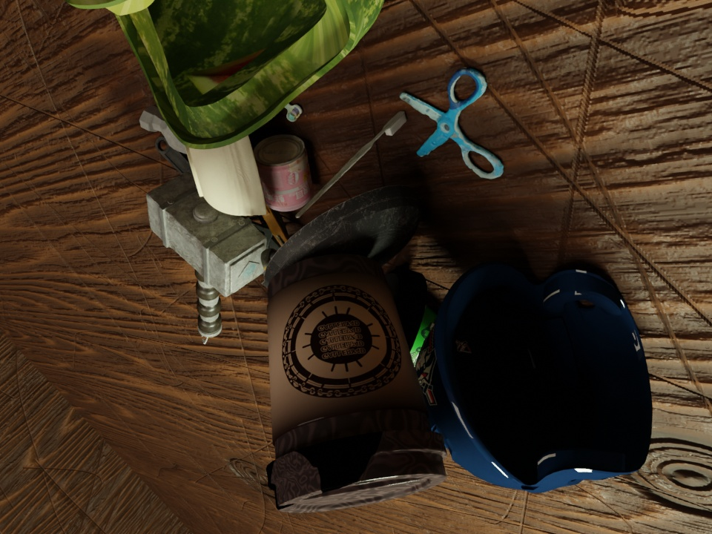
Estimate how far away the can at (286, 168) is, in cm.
86.4
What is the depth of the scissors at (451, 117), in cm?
69.7
